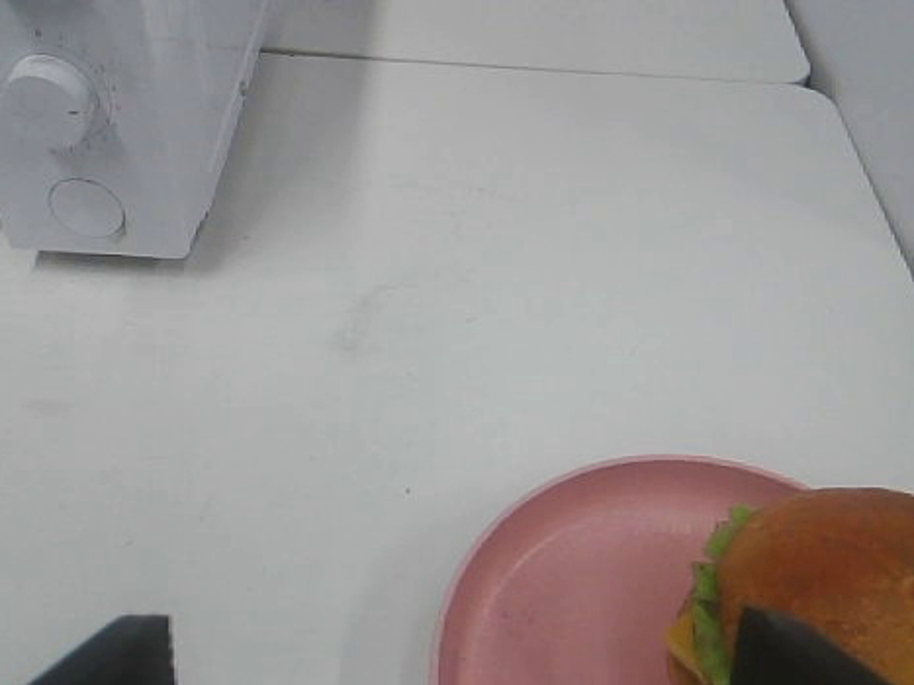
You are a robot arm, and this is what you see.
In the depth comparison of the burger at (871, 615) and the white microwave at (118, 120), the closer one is the burger.
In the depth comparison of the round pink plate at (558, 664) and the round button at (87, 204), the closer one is the round pink plate.
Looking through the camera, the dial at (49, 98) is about forty-three centimetres away.
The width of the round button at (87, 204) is four centimetres.
